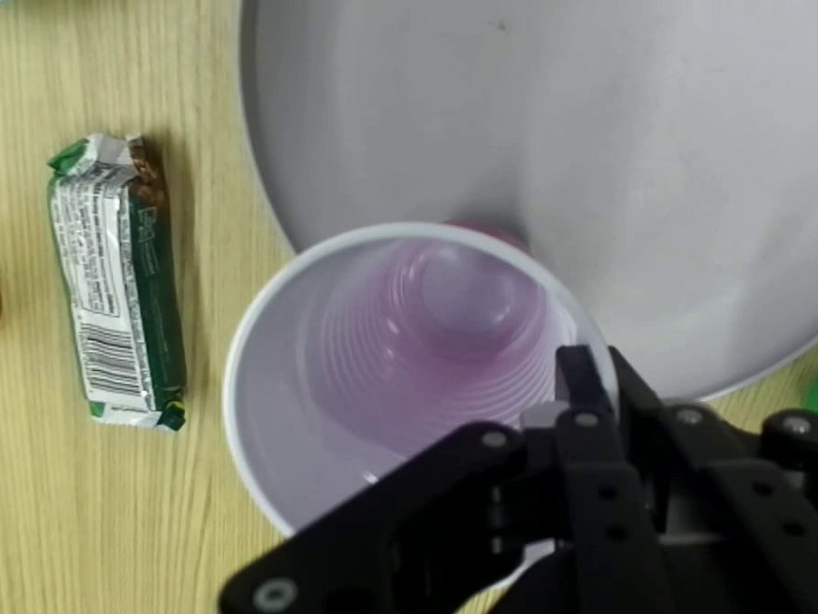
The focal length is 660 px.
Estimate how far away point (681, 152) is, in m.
0.259
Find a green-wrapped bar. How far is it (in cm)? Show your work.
Location: (120, 280)
Opposite edges: (101, 135), (133, 425)
Apparent size = √((133 − 101)² + (425 − 135)²) = 292 px
True size ≈ 12.6 cm
Depth = focal length × true size ÷ apparent size = 660 × 12.6 ÷ 292 = 28.5 cm
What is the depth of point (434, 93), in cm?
25.7
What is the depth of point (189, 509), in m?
0.341
